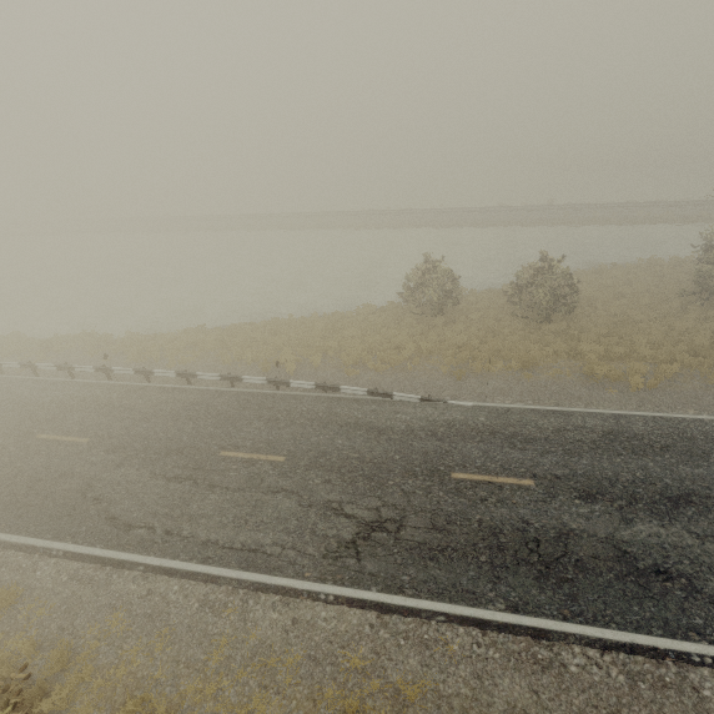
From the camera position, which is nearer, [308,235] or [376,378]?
[376,378]

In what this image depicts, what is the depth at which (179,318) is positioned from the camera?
82.1ft

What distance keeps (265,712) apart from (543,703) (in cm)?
511

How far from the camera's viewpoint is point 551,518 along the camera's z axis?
32.9 ft

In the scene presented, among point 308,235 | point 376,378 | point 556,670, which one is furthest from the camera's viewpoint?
point 308,235

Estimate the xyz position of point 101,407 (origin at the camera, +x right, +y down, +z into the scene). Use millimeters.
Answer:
(-10110, 2001, 16177)

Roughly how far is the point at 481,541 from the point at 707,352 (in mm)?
13434

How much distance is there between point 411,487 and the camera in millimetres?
11288

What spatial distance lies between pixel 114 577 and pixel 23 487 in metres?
5.33

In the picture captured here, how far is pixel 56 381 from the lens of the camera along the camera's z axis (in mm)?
18461

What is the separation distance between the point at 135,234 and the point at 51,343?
3182 centimetres

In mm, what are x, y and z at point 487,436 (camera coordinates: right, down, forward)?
(4225, 2554, 12789)

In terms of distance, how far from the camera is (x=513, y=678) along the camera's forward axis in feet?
24.8

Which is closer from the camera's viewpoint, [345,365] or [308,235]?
[345,365]

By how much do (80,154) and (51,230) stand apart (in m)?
19.3

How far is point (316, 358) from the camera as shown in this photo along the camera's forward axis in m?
17.6

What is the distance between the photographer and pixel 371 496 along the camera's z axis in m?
11.2

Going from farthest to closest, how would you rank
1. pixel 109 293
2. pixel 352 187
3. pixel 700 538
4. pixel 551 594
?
pixel 352 187, pixel 109 293, pixel 700 538, pixel 551 594

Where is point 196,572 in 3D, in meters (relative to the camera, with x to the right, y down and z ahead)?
(-3.90, 5.25, 9.90)

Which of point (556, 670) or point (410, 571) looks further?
point (410, 571)
